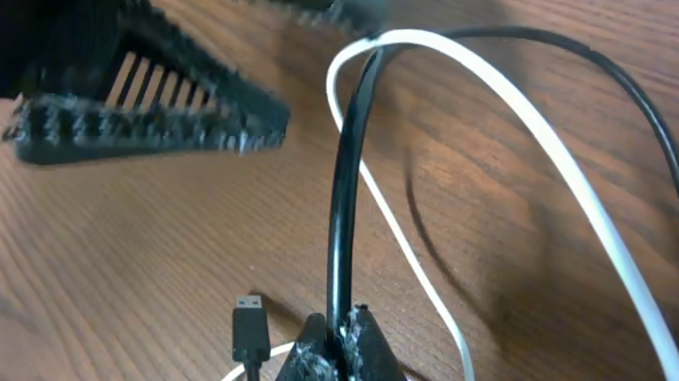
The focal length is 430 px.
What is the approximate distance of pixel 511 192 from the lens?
0.191 metres

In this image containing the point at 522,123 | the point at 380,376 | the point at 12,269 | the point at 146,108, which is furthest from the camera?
the point at 12,269

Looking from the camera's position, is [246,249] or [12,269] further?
[12,269]

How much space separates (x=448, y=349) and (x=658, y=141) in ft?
0.406

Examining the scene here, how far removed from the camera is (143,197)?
24.9 cm

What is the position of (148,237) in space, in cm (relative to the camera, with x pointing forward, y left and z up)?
(23.6, 10.5, -2.6)

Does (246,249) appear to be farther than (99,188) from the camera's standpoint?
No

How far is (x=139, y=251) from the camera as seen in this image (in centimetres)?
23.4

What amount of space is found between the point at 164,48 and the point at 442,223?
13.1 cm

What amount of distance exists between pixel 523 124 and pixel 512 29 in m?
0.057

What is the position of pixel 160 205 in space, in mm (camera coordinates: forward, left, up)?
(243, 101, -9)

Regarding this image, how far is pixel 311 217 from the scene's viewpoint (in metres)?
0.213

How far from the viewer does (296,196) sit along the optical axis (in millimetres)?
220

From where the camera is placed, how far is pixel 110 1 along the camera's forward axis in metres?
0.137

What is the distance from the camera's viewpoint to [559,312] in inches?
6.57

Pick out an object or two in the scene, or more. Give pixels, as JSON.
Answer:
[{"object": "small black plug", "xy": [250, 325]}, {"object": "white cable", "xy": [582, 191]}, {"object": "black cable", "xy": [340, 192]}]

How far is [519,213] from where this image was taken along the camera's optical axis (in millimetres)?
187
